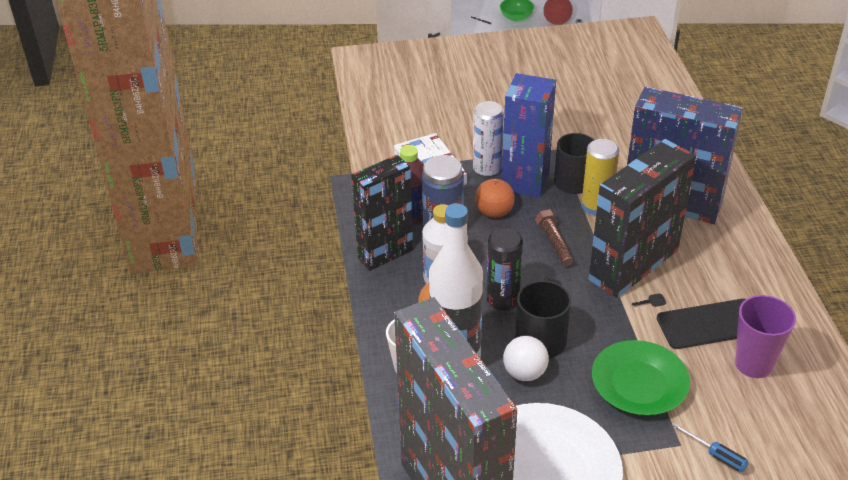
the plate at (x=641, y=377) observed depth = 1.65m
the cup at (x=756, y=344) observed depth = 1.60m
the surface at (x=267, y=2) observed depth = 4.00m
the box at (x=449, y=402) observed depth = 1.26m
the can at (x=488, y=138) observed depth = 1.95m
